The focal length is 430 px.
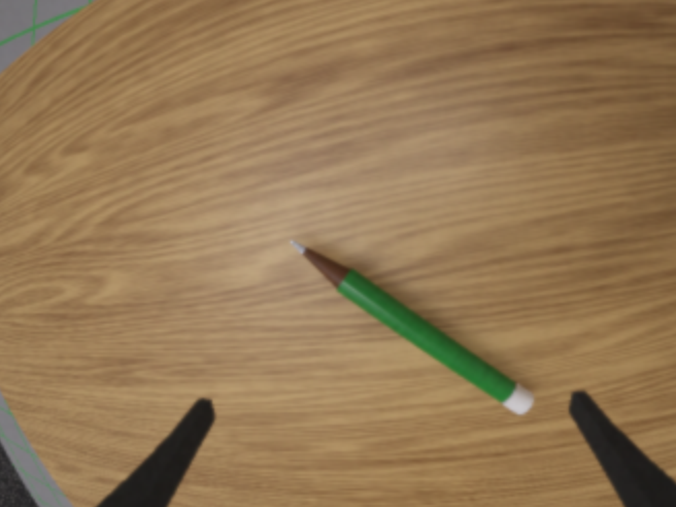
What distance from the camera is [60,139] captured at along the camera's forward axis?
16.0 centimetres

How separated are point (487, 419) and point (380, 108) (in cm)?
12.0

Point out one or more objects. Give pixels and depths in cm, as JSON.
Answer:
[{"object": "pen", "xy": [421, 332], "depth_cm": 13.4}]

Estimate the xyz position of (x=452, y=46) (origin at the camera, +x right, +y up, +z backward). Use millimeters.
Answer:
(33, 62, -113)

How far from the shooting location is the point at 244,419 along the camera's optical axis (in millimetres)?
179

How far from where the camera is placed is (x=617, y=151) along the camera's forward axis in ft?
0.357

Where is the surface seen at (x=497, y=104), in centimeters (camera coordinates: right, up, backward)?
(4.7, 4.5, -11.5)

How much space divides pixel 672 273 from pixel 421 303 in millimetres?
91

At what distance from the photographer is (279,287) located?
15.2cm

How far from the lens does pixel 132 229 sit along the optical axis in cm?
16.2

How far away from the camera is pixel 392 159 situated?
0.422 feet

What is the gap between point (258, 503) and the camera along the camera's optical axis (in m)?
0.200

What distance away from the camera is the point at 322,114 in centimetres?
12.9
